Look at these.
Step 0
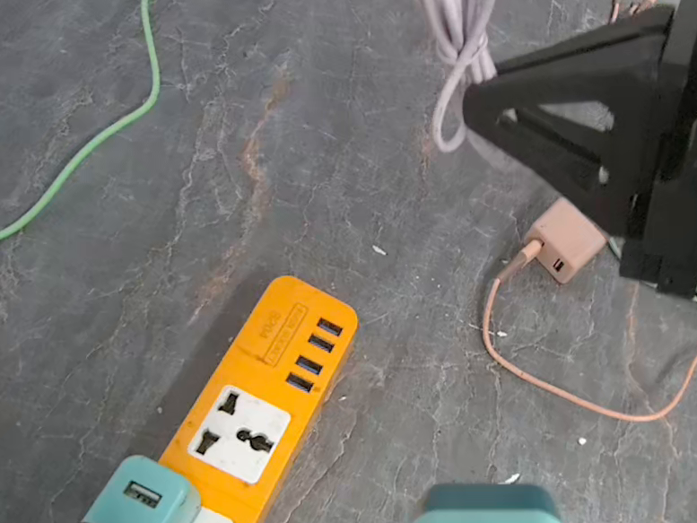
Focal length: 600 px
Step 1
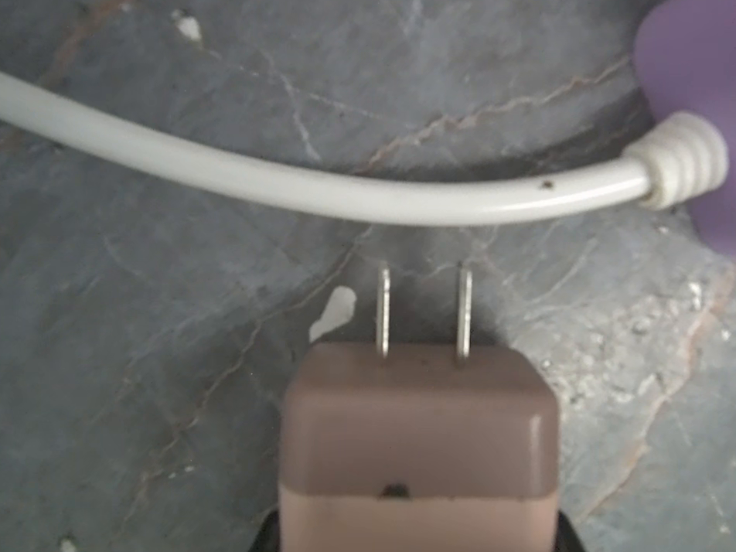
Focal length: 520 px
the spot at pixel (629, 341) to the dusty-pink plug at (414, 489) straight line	5 cm
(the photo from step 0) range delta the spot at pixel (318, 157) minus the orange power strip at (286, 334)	9 cm
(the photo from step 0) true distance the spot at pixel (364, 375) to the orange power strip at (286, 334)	5 cm
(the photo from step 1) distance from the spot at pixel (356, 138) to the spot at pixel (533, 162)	3 cm
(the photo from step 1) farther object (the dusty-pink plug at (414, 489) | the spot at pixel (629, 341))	the spot at pixel (629, 341)
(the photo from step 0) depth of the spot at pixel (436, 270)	37 cm
